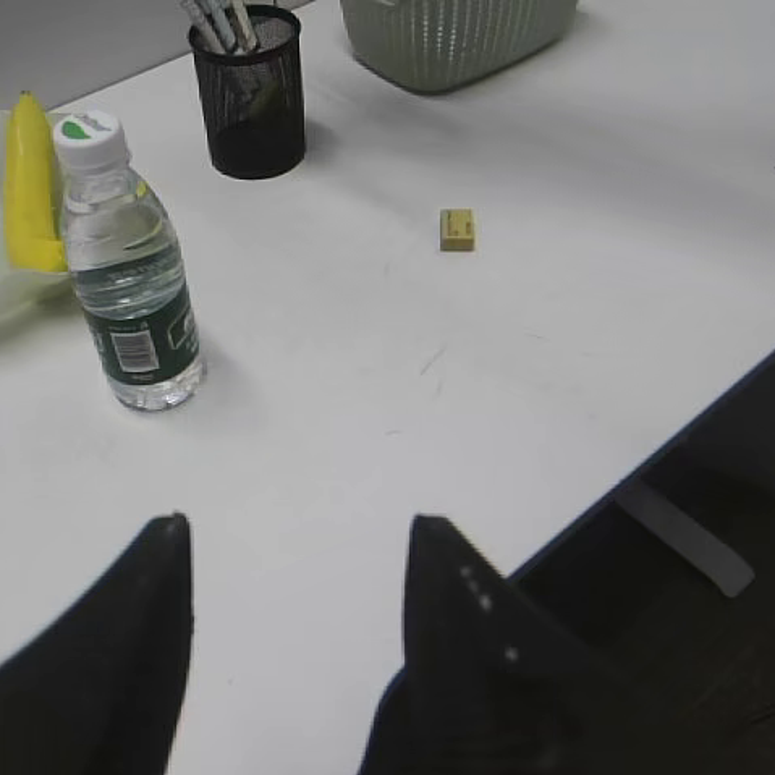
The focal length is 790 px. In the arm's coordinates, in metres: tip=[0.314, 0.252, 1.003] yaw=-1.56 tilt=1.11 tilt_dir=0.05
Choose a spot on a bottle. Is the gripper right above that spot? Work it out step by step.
Bottle: at (125, 262)
Spot straight below the gripper: below the image
Error right in the image ≈ -0.090 m
Error up in the image ≈ 0.241 m
Image right, in the arm's axes = (cos(yaw), sin(yaw)) = (cos(-1.56), sin(-1.56)) = (0.011, -1.000)
Image up, in the arm's axes = (-sin(yaw), cos(yaw)) = (1.000, 0.011)
Move = error right × image right + error up × image up = -0.090 × (0.011, -1.000) + 0.241 × (1.000, 0.011) = (0.240, 0.093) m
New position = tip + move = (0.314, 0.252) + (0.240, 0.093) = (0.554, 0.345) m
Length of the move = √(0.240² + 0.093²) = 0.257 m
Lined up (within 0.02 m)? 0.257 ≥ 0.02, so no
